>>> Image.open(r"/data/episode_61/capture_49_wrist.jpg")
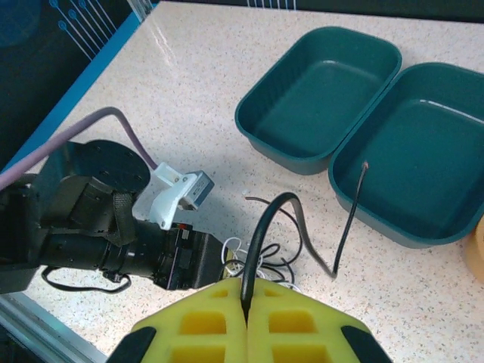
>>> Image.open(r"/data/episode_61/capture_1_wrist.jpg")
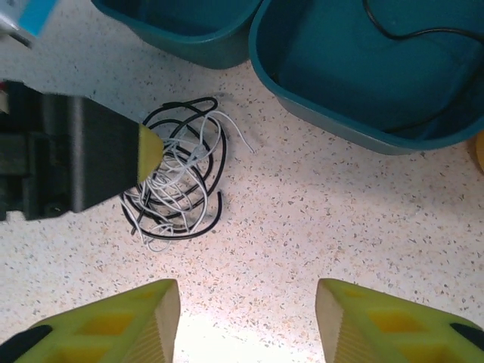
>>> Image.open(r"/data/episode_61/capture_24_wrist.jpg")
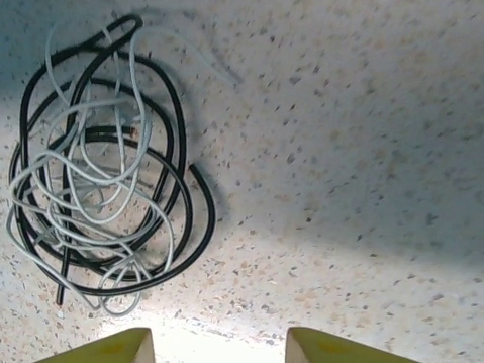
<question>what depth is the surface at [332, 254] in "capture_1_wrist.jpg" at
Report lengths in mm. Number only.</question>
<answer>235</answer>
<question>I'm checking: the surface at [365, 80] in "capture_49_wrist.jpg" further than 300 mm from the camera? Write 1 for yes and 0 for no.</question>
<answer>1</answer>
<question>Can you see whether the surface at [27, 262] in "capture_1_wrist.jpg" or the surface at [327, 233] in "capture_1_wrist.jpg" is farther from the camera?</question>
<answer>surface at [27, 262] in "capture_1_wrist.jpg"</answer>
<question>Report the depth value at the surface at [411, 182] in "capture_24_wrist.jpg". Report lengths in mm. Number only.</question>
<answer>165</answer>
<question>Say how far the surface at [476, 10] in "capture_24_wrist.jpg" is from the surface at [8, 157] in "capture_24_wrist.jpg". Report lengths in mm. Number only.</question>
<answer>230</answer>
